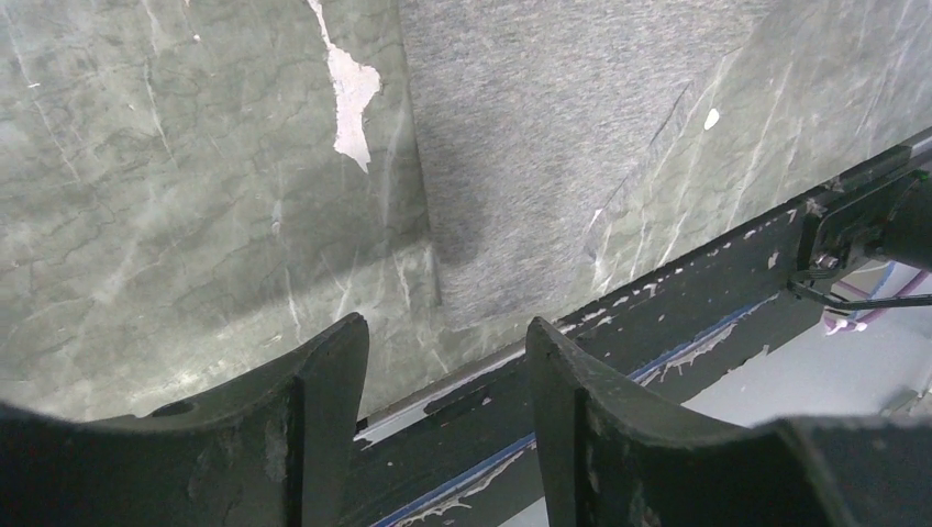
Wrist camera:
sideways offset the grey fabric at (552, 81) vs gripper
About 1.5 inches to the right.

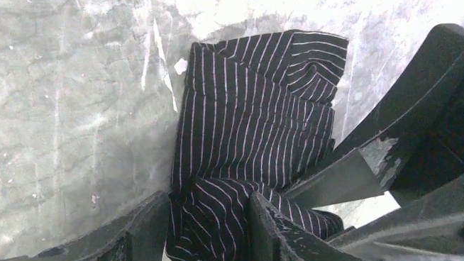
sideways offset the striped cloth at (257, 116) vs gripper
About 1.0 inches to the right.

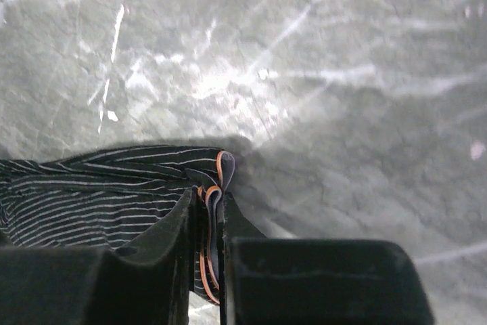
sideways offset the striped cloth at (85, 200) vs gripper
About 3.9 inches to the left.

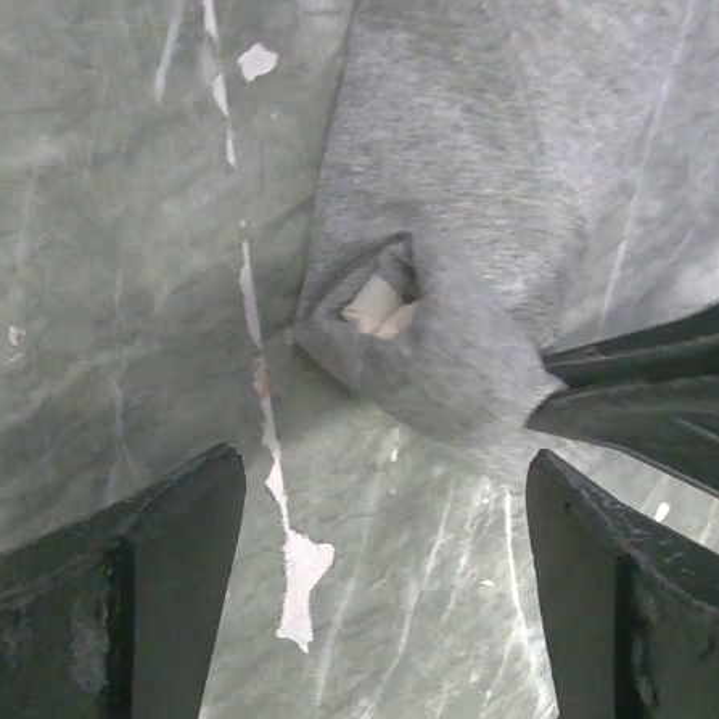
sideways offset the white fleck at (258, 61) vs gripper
About 1.0 inches to the left.

